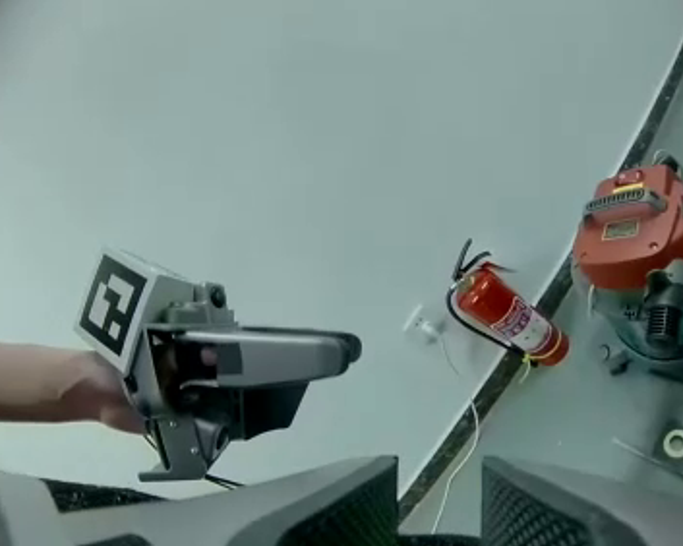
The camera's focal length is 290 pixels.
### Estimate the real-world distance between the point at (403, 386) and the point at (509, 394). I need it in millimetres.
378

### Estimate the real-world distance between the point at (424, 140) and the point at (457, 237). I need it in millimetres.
270

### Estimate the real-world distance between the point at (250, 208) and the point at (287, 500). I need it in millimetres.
706

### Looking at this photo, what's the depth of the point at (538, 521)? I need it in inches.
1.9

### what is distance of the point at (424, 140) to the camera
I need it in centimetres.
70.5

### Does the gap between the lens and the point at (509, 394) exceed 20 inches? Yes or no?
Yes

